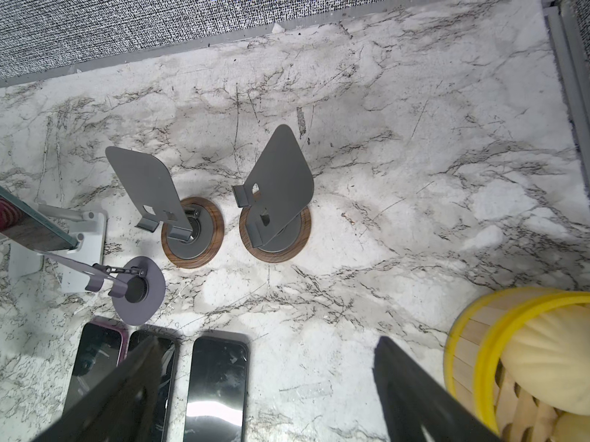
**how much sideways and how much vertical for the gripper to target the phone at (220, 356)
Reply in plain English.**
Depth aside, aligning with the phone at (220, 356) needs a move of 2.2 inches left and 7.4 inches down.

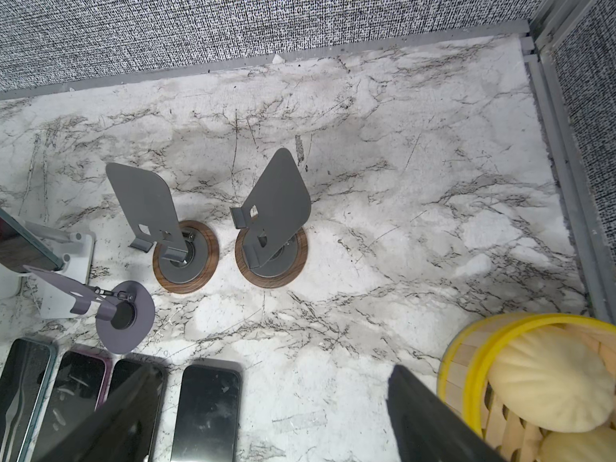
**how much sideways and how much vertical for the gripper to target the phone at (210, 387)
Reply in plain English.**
Depth aside, aligning with the phone at (210, 387) needs a move of 2.8 inches left and 7.8 inches down.

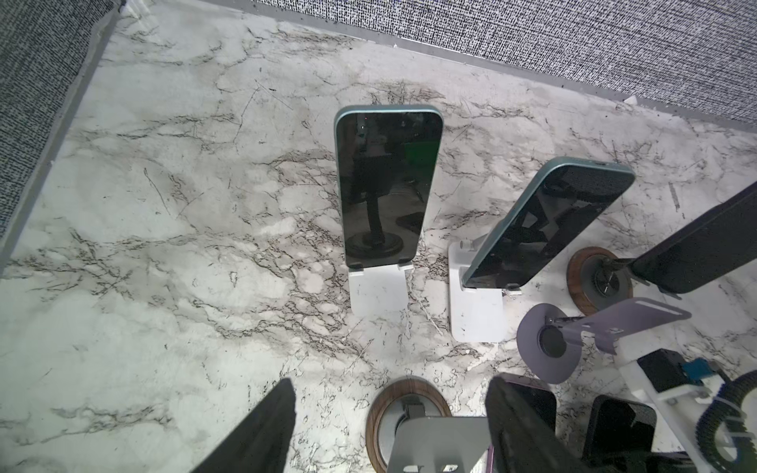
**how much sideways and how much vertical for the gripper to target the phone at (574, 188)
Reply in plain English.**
Depth aside, aligning with the phone at (574, 188) needs a move of 5.0 inches right and 1.5 inches up.

